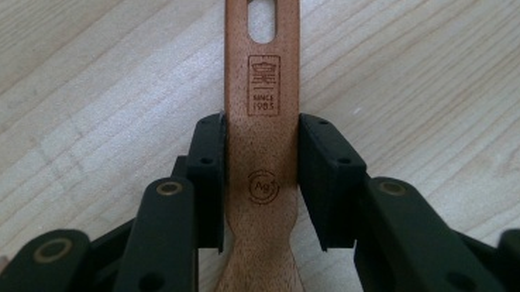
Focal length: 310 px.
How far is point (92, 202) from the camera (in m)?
0.115
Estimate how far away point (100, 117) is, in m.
0.113
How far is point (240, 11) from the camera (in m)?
0.088
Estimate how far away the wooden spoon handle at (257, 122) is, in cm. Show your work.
Real size ≈ 2.0 cm
Endpoints: (228, 122), (296, 122)
Size in pixels = 296 - 228 = 68 px
Distance from the camera = focal length · real size / size in pixels = 310 · 2.0 / 68 = 9.1 cm
